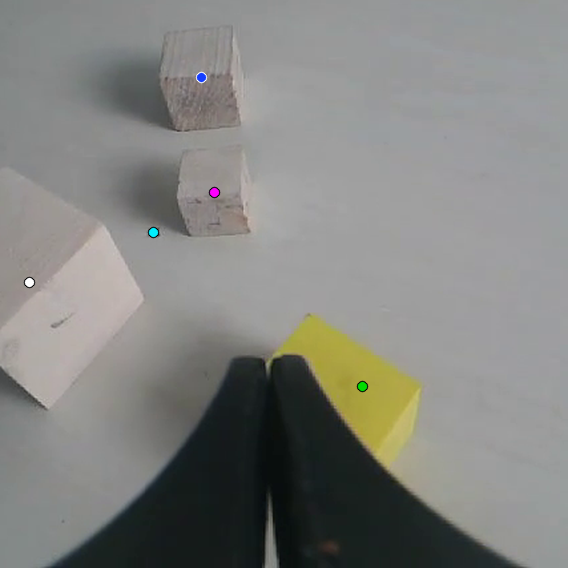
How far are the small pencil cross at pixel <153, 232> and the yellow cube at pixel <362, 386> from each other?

Approximately 19.2cm.

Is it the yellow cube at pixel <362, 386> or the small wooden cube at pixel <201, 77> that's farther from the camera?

The small wooden cube.

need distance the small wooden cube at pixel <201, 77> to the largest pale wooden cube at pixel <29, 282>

Approximately 18.4cm.

